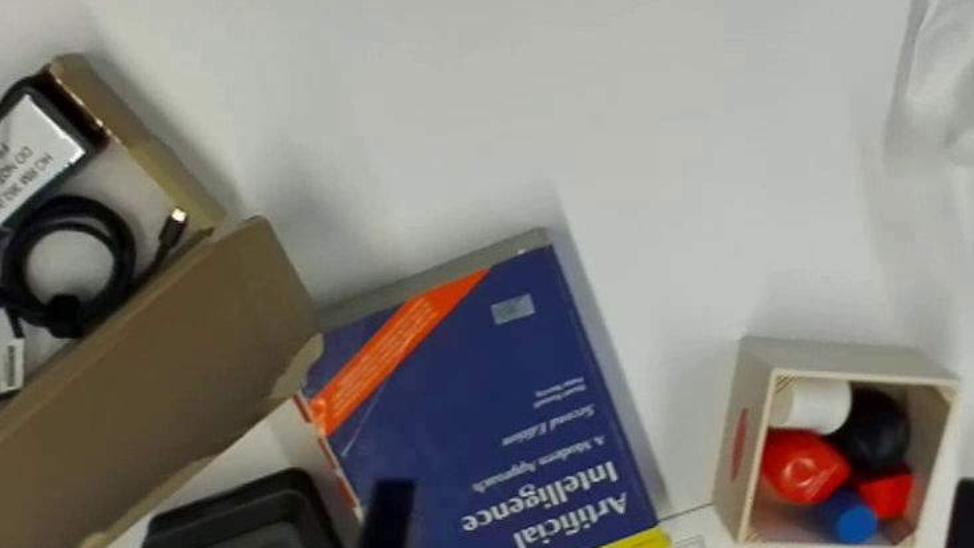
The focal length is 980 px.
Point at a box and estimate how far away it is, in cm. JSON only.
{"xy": [894, 370], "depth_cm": 64.9}
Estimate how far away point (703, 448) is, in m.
0.709
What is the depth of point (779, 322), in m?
0.676
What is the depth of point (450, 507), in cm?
66.0
